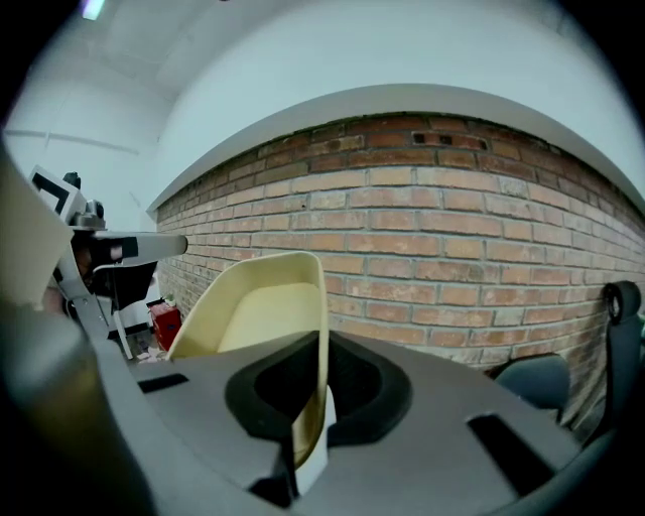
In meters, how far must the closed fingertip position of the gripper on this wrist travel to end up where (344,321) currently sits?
0.336

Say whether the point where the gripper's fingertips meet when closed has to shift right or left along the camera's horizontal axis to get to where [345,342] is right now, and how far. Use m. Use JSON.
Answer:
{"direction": "right", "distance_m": 0.021}

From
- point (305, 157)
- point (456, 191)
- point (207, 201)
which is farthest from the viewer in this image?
point (207, 201)

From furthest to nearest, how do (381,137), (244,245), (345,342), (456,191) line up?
(244,245)
(381,137)
(456,191)
(345,342)

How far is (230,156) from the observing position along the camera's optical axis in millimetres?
497

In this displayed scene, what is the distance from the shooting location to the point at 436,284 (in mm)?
313

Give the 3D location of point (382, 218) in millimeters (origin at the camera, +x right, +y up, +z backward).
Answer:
(151, 95, -358)

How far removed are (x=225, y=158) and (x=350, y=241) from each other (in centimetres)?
61.1

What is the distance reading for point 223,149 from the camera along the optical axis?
0.438 metres

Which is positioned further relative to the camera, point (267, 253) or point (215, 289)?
point (267, 253)

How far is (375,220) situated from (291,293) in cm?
29.3

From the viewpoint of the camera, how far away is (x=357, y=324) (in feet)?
1.287

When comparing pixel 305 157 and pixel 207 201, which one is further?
pixel 207 201

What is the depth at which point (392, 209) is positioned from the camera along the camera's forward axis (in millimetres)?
350

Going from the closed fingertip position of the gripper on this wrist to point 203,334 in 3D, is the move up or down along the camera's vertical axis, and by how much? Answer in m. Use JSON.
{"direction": "down", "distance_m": 0.031}

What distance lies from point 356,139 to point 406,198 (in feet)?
0.728

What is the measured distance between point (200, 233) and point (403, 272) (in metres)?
0.948

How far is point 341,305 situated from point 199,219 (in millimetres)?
864

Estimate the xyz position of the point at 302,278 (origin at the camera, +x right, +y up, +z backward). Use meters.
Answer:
(-0.022, -0.025, -0.169)

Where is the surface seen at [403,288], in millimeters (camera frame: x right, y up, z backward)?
(202, -80, -345)

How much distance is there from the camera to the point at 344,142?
1.244ft

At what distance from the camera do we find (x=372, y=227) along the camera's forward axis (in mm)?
368

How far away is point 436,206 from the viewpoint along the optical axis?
304 millimetres

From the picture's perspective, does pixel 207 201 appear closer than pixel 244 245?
No

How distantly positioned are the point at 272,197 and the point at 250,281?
39.9cm

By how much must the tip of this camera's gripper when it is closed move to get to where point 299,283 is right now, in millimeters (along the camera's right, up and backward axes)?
(-19, 22, -65)

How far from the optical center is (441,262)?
1.007ft
